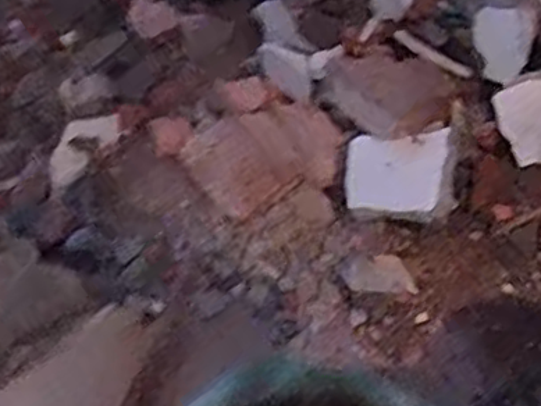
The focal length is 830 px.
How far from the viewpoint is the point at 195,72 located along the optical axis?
878 mm

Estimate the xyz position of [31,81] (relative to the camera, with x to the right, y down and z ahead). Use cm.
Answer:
(-24.7, -12.7, 92.0)

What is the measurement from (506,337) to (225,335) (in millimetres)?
265

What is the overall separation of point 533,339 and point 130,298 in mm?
369

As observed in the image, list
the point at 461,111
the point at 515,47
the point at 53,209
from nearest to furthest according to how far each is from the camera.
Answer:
the point at 515,47 → the point at 461,111 → the point at 53,209

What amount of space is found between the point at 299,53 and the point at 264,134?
9.7cm

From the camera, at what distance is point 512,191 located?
0.775 m

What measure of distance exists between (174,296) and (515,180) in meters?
0.344

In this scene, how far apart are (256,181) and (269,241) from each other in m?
0.074

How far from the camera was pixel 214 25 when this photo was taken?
2.882 feet

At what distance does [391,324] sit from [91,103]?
381 millimetres

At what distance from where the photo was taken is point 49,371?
0.799 metres

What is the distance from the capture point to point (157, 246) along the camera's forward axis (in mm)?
809

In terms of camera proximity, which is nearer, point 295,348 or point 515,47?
point 515,47

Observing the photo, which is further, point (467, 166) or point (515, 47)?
point (467, 166)

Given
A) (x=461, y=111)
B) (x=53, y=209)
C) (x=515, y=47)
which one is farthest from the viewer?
(x=53, y=209)

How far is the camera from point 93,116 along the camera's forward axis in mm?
877

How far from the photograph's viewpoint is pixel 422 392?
29.37 inches

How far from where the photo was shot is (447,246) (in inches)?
31.33

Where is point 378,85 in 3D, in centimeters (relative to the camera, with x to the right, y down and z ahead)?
(9.8, -10.5, 73.7)

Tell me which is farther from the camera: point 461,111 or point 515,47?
point 461,111

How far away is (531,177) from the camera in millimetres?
774

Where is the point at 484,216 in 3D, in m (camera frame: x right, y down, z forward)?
(0.209, 0.013, 0.785)
